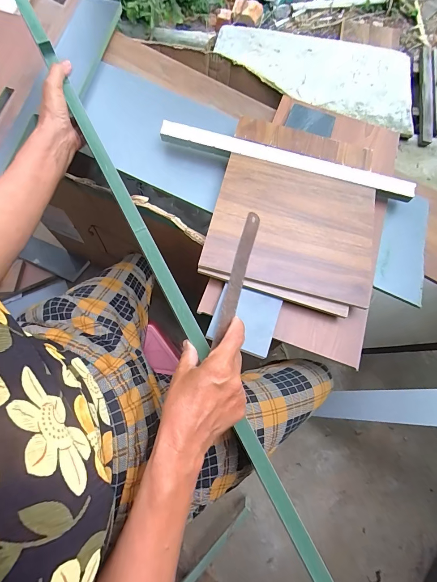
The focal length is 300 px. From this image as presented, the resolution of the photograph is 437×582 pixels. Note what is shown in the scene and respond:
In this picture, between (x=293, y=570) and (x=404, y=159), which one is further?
(x=404, y=159)

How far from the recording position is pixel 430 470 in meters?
0.86

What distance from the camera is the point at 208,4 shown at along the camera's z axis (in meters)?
1.40

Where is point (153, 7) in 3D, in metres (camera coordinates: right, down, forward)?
(-0.284, -1.237, 1.290)

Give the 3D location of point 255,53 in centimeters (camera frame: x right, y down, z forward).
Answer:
(16.4, -105.5, 131.1)

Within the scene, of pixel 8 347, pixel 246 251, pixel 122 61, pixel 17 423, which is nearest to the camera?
pixel 17 423

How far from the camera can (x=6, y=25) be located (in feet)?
1.99

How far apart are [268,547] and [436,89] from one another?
1.77 meters

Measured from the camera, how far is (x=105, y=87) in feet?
2.13

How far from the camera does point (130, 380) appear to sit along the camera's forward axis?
1.179 feet

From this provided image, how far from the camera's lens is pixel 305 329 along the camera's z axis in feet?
1.55

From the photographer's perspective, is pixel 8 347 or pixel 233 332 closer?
pixel 8 347

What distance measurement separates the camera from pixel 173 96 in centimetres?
63.4

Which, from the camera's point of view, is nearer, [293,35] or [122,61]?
[122,61]

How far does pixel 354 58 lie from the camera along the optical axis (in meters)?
1.29

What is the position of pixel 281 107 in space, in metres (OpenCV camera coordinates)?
(0.134, -0.388, 0.626)

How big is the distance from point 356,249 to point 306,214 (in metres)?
0.10

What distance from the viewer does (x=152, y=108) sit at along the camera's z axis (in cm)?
66.2

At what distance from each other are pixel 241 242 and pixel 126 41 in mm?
654

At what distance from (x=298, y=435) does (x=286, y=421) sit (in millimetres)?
542

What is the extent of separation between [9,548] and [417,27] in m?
2.05

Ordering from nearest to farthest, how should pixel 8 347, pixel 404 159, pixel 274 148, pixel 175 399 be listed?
1. pixel 8 347
2. pixel 175 399
3. pixel 274 148
4. pixel 404 159

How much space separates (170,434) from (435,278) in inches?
20.84
